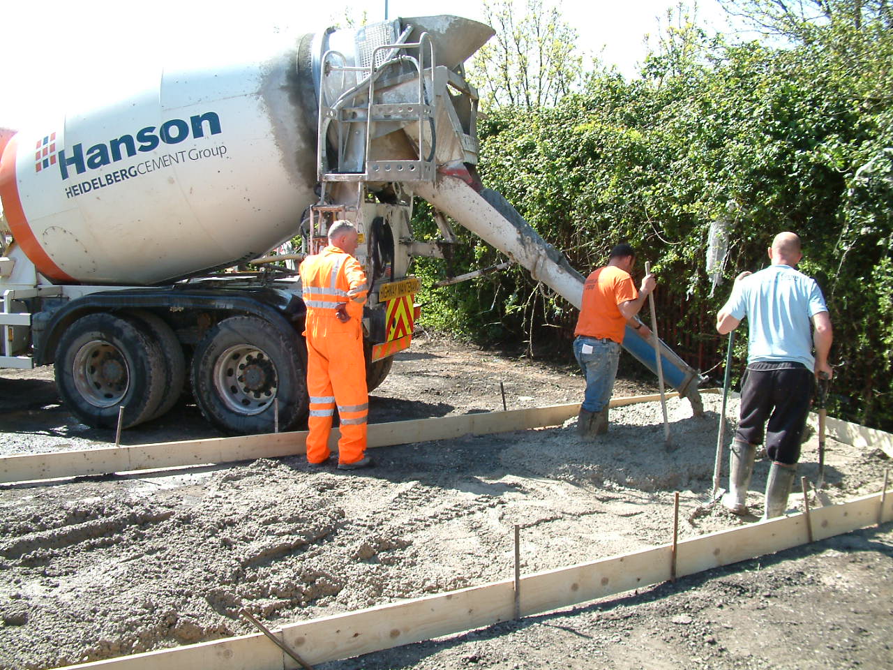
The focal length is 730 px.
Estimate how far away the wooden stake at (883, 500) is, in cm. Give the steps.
Edge pixels: (888, 469), (879, 524)
Real size ~ 33.9 cm
Size in the image = sqrt((888 - 879)**2 + (524 - 469)**2) = 56 px
Depth = focal length * real size / size in the image = 730 * 33.9 / 56 = 441.9 cm
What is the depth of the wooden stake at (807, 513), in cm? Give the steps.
Edge pixels: (803, 476), (810, 543)
Real size ~ 37.7 cm
Size in the image = sqrt((810 - 803)**2 + (543 - 476)**2) = 67 px
Depth = focal length * real size / size in the image = 730 * 37.7 / 67 = 410.8 cm
